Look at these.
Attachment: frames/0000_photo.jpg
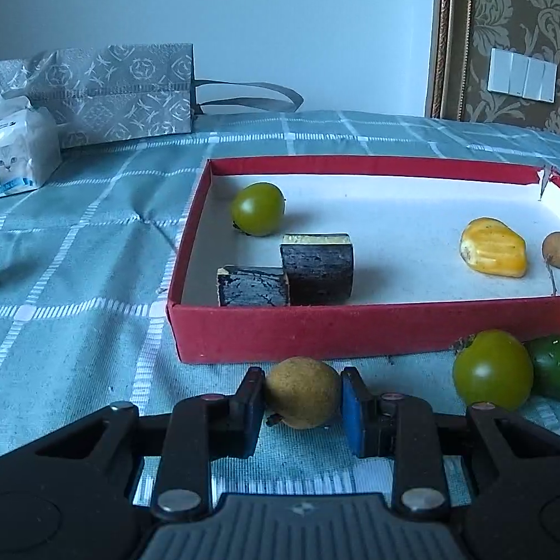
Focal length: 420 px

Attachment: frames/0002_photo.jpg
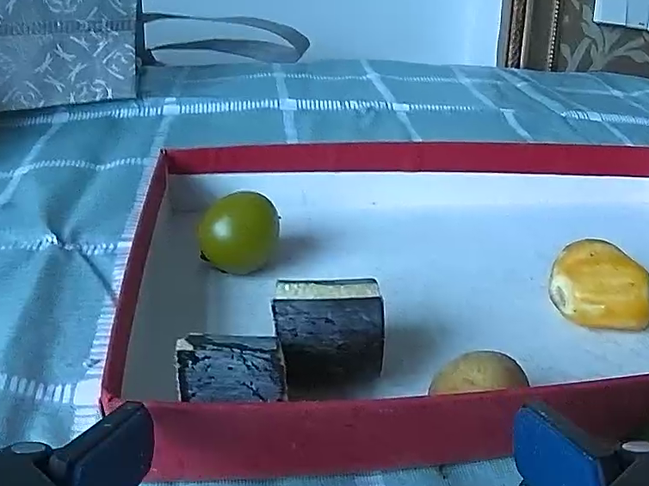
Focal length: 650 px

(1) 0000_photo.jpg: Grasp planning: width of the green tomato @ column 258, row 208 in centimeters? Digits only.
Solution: 3.5
